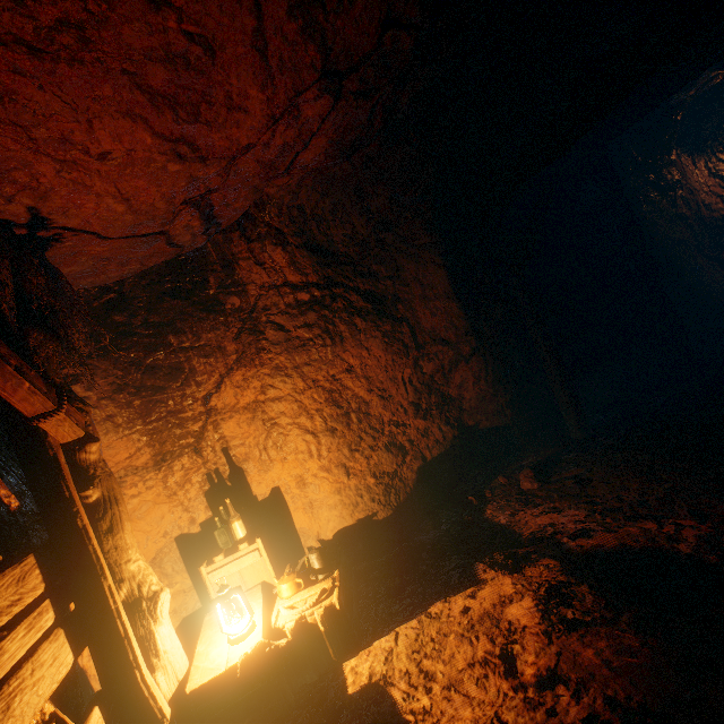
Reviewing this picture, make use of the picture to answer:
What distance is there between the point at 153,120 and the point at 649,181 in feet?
28.5

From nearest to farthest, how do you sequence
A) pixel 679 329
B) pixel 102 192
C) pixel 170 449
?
pixel 102 192 < pixel 170 449 < pixel 679 329

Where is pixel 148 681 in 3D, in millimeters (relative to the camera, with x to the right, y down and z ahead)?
(-1476, 2212, 2506)

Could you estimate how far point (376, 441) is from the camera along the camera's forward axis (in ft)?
16.8

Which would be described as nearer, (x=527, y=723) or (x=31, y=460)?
(x=527, y=723)

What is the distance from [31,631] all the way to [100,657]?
23.8 inches

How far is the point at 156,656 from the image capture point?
2.81 metres

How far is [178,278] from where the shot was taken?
4762 millimetres

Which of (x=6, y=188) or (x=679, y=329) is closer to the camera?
(x=6, y=188)

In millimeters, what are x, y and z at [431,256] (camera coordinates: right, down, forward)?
(1008, -1533, 5246)

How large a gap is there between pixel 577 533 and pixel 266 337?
13.6 ft

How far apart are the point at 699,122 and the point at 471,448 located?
27.2 feet

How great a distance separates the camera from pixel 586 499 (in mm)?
4125

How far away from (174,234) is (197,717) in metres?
4.40

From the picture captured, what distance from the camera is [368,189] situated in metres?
4.78

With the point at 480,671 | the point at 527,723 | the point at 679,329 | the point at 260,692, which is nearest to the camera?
the point at 527,723

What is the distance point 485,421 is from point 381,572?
3.04 meters

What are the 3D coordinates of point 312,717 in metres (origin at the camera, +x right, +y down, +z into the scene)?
(-0.37, 2.68, 2.72)

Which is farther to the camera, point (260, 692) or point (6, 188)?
point (260, 692)

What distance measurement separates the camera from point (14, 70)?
77.9 inches

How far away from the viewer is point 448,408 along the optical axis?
5.81 m

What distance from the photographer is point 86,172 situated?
2.72 metres

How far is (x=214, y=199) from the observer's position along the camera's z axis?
12.6 ft
